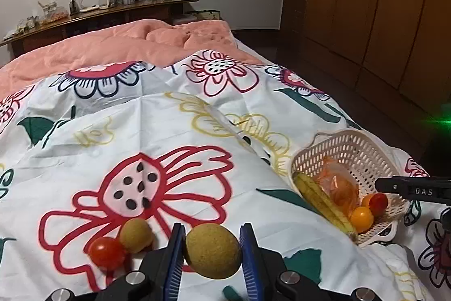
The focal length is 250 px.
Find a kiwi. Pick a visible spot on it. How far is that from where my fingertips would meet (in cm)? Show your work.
Where the fingertips would meet: pixel (210, 234), depth ≈ 13.1 cm
Kiwi: pixel (212, 251), depth ≈ 10.6 cm
Ahead = object depth - fingertip depth = 10.6 - 13.1 = -2.5 cm
Right of the fingertips ≈ 0.1 cm
Down from the fingertips ≈ 0.1 cm
Total distance = √(ahead² + right² + down²) = √((-2.5)² + 0.1² + 0.1²) = 2.5 cm
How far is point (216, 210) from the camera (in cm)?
21.4
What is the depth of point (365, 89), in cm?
166.0
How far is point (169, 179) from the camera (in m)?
0.248
